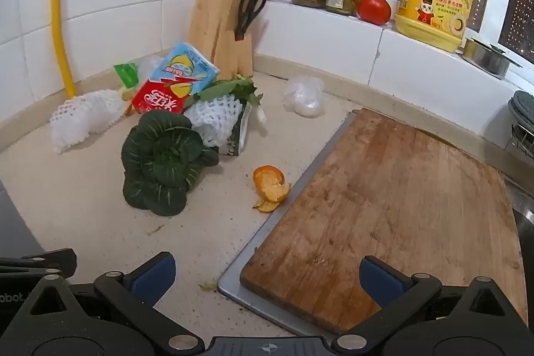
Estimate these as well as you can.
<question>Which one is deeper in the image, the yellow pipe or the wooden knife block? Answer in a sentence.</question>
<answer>Between the yellow pipe and the wooden knife block, the one that lies farther from the camera is the wooden knife block.</answer>
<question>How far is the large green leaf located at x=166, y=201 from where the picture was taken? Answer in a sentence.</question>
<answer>The large green leaf located at x=166, y=201 sits 10.7 inches from the camera.</answer>
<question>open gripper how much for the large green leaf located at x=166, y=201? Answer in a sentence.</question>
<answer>The width of the large green leaf located at x=166, y=201 is 1.2 inches.</answer>
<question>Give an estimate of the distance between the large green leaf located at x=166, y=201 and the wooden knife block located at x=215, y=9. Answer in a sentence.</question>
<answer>The real-world distance between the large green leaf located at x=166, y=201 and the wooden knife block located at x=215, y=9 is approximately 16.2 inches.</answer>
